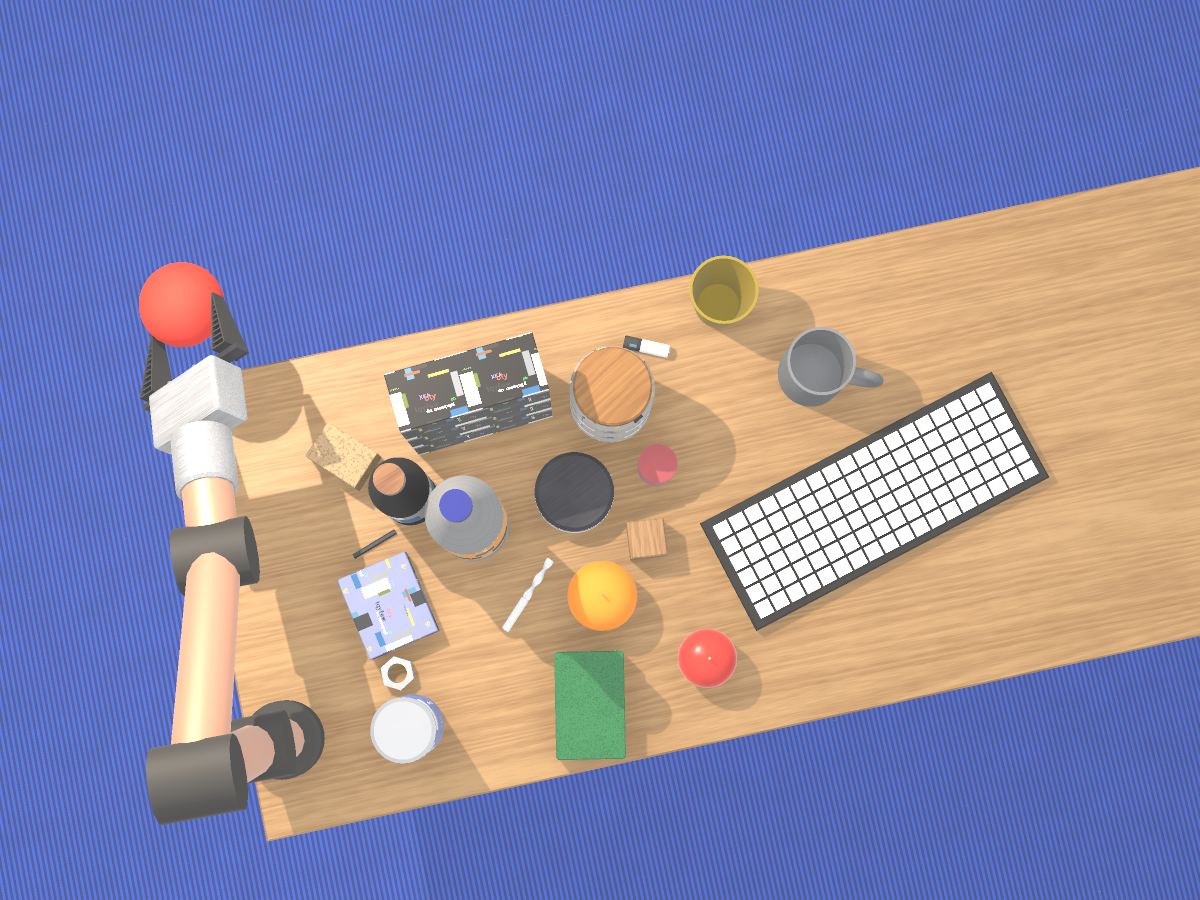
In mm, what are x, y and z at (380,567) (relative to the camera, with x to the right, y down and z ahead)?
(-233, 125, 1974)

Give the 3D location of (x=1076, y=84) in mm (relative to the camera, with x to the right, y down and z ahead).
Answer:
(773, -593, 3015)

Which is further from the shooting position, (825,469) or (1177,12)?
(1177,12)

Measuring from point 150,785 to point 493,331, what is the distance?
720 mm

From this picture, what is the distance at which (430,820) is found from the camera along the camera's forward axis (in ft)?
9.448

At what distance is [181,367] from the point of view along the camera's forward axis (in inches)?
116.14

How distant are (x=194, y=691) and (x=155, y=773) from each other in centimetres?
8.9

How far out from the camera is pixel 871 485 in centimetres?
200.0

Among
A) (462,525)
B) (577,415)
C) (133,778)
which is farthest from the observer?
(133,778)

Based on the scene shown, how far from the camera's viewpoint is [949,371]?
2.031 metres

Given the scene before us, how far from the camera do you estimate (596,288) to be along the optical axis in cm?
297.1

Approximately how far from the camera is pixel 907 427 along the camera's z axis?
200.7 centimetres

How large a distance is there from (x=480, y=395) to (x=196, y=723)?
0.450m

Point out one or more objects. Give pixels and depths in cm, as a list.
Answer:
- keyboard [874, 501]: 200.1 cm
- can [407, 728]: 186.3 cm

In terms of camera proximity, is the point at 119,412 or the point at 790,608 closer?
the point at 790,608

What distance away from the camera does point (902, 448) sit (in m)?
2.005

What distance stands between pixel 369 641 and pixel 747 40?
56.92 inches

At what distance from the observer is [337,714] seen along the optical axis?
198.5 cm
